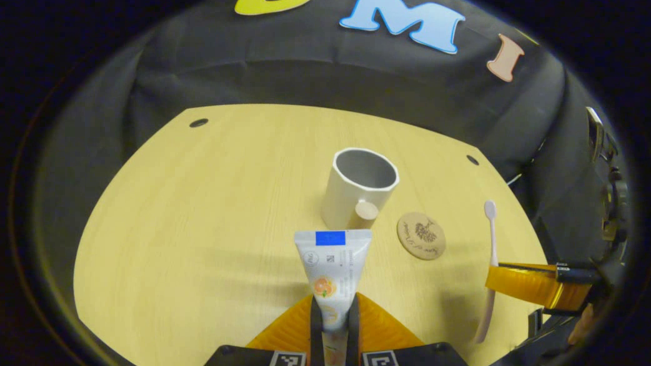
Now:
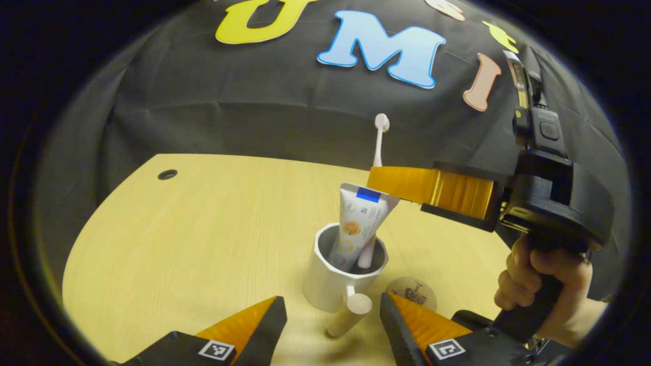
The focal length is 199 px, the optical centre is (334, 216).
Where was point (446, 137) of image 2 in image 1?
[468, 100]
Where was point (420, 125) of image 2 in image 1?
[440, 85]
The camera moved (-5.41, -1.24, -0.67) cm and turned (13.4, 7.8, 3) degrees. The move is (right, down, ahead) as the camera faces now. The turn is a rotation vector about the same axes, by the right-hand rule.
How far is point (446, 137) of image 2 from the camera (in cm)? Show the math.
Match in image 1: (468, 100)
Lens distortion: too large to triangulate
Depth by eye ≈ 61.9 cm
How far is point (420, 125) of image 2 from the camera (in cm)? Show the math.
Match in image 1: (440, 85)
Lens distortion: too large to triangulate
Depth by eye ≈ 58.7 cm
